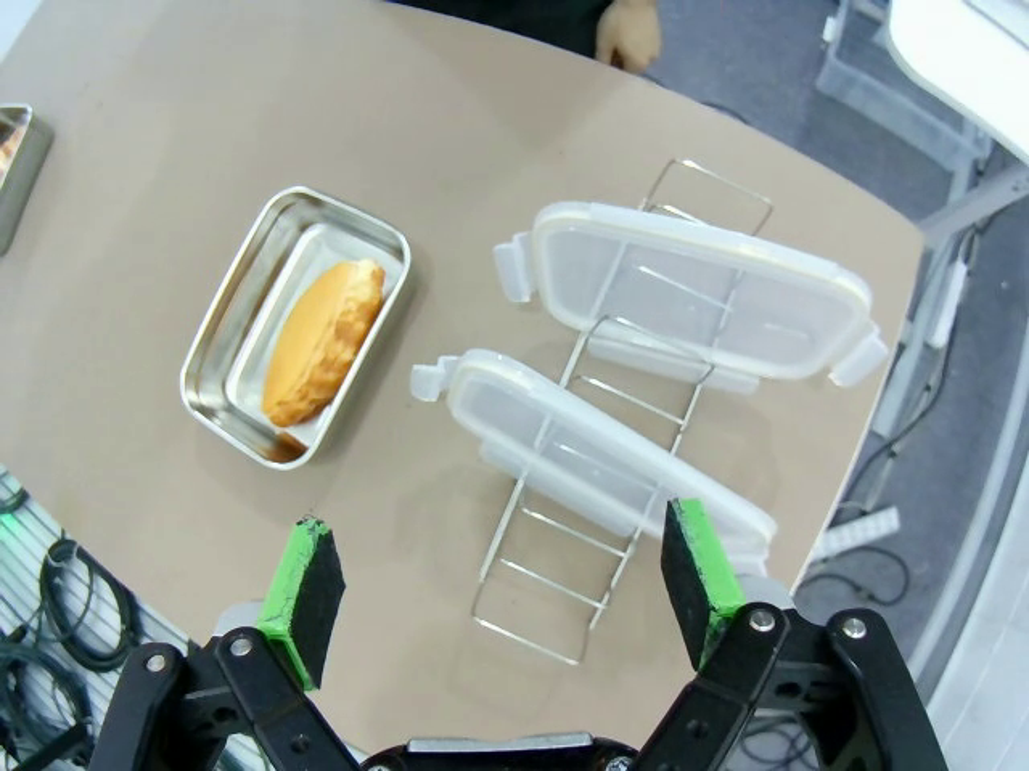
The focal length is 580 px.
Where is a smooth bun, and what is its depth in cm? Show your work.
Location: (325, 338)
Edges: (275, 423), (364, 259)
Apparent size = sqrt((364 - 275)**2 + (423 - 259)**2) = 187 px
Actual size ~ 13.9 cm
Distance = focal length * actual size / apparent size = 580 * 13.9 / 187 = 43.1 cm
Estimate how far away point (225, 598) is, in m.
0.429
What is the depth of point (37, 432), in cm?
48.4
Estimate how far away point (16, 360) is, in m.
0.509
